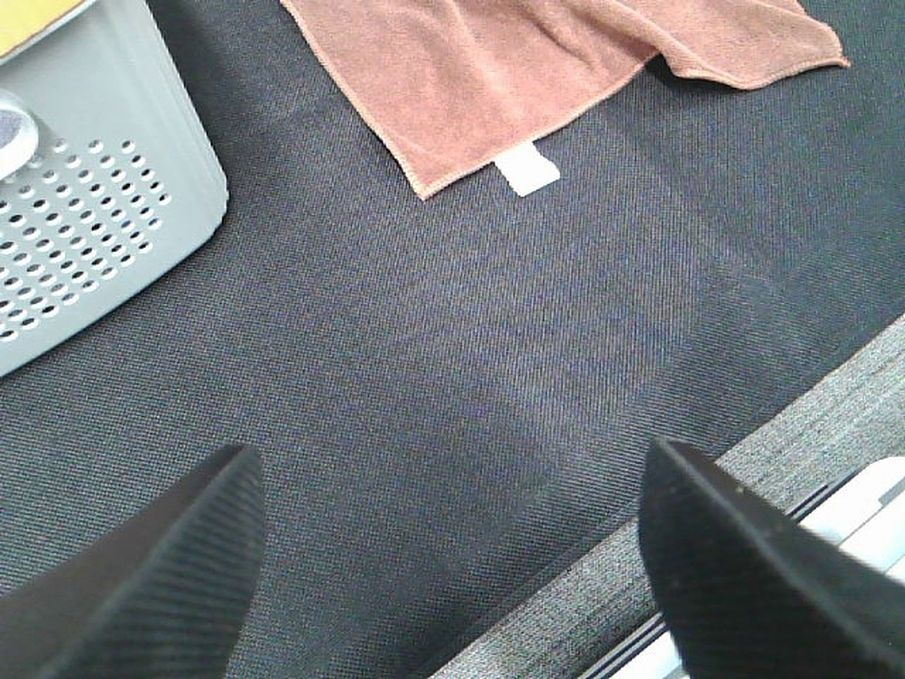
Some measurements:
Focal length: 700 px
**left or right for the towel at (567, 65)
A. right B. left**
A.

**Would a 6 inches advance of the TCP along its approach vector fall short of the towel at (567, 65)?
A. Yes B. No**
A.

